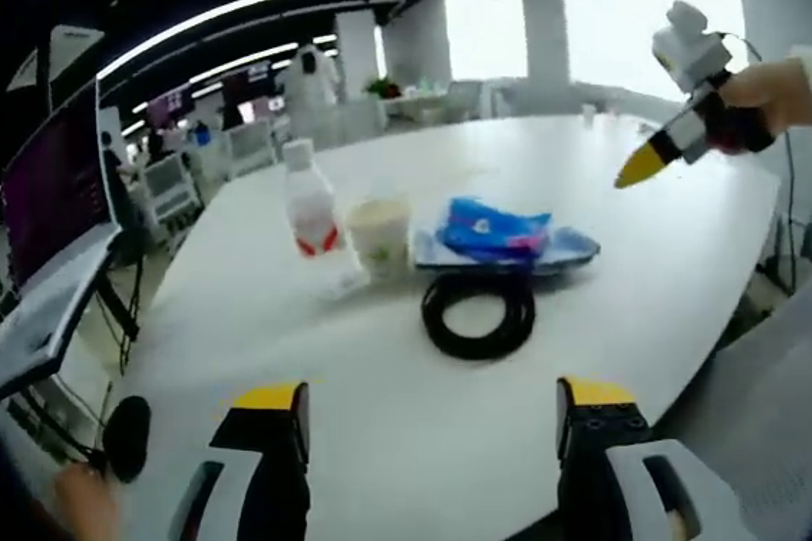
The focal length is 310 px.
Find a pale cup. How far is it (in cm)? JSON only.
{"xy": [382, 236], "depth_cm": 31.2}
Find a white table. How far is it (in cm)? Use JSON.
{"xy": [409, 461], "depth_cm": 17.9}
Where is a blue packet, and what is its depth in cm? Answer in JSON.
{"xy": [497, 228], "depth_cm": 36.9}
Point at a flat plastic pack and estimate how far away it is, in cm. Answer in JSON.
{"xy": [565, 248], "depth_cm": 33.2}
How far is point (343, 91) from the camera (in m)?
4.919
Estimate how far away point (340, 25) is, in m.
4.300
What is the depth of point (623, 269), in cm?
32.4
